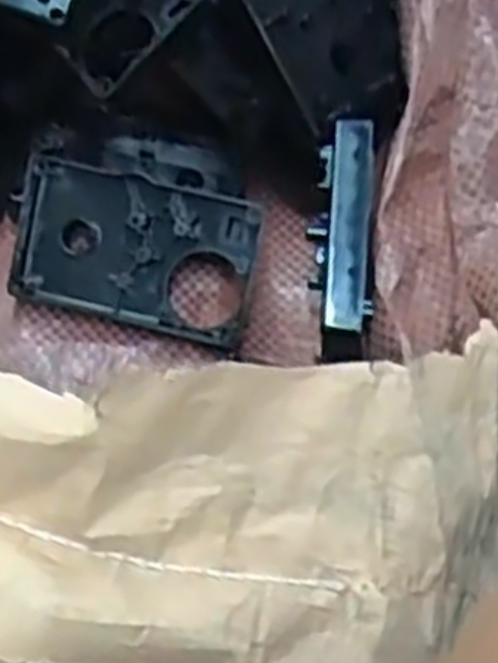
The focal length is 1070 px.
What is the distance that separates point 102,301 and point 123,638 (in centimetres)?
16.7

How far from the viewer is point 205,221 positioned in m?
0.460

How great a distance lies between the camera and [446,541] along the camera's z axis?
14.77 inches

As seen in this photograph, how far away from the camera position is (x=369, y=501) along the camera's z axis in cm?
37.5

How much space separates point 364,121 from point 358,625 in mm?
208

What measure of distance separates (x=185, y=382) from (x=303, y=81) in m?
0.166

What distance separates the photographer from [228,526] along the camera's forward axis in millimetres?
368

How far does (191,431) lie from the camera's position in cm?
36.8

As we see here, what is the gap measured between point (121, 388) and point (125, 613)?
0.250 feet

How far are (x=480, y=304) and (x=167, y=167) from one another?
154 mm

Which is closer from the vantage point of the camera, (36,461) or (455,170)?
(36,461)

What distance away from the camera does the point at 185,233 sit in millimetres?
460

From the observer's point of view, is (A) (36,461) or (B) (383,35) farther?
(B) (383,35)

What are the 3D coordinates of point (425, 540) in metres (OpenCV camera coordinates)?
(0.062, 0.073, 0.374)

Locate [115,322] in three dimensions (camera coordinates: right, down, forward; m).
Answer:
(-0.058, -0.004, 0.466)

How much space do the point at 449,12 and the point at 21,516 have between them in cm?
25.7

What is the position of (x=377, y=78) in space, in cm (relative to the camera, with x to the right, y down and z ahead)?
(5.5, -10.9, 47.8)

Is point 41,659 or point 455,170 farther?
point 455,170

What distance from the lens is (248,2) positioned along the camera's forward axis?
45.1cm

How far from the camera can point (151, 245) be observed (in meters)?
0.463

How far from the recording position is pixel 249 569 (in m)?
0.369
